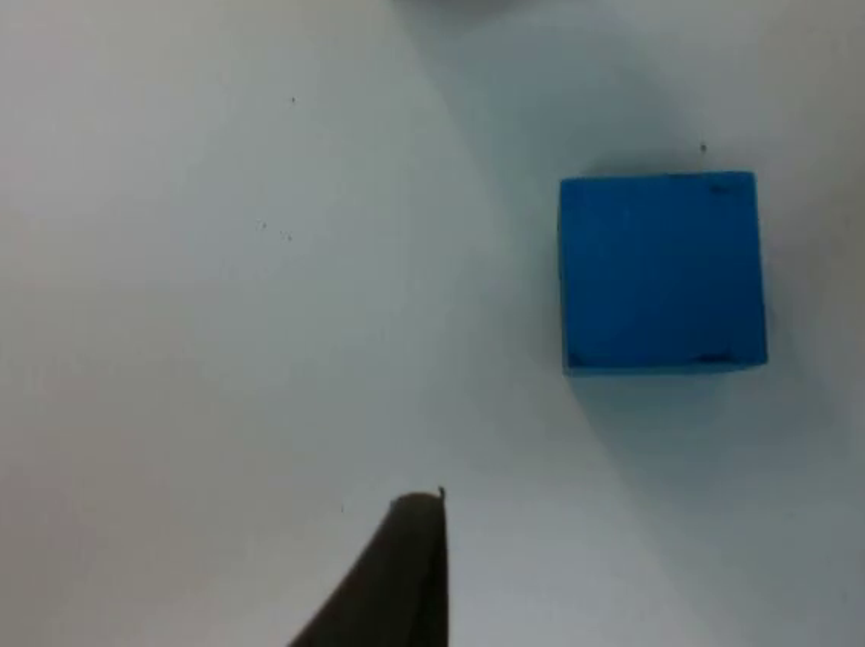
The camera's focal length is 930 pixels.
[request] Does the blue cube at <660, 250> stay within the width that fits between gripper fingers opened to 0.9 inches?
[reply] no
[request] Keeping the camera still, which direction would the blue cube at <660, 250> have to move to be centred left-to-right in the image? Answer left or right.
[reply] left
